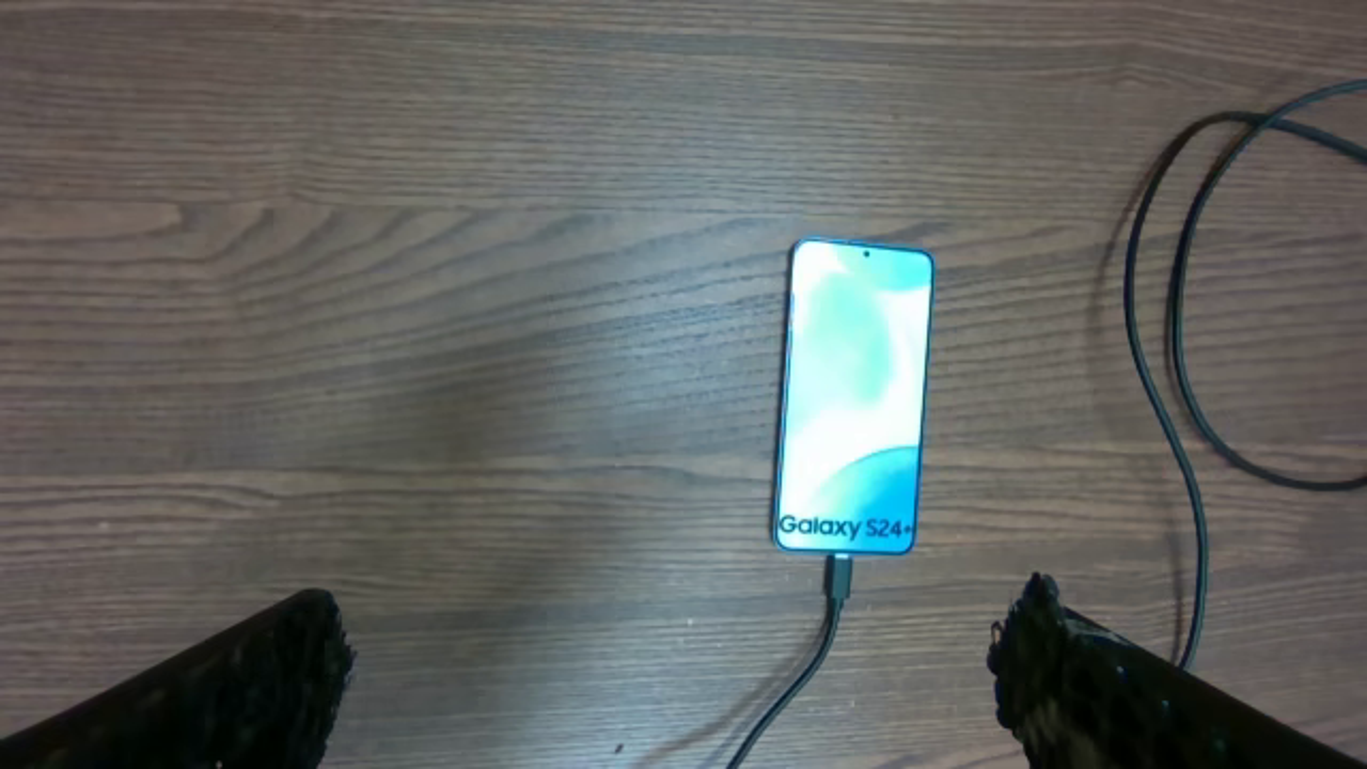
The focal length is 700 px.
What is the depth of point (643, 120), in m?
0.345
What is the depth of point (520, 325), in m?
0.337
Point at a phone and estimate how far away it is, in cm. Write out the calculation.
Location: (861, 285)
Edges: (842, 552), (864, 245)
Size in the image = √((864 − 842)² + (552 − 245)²) = 308 px
Physical size ≈ 15.6 cm
Depth = focal length × physical size / size in the image = 700 × 15.6 / 308 = 35.5 cm
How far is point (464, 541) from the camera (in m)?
0.333
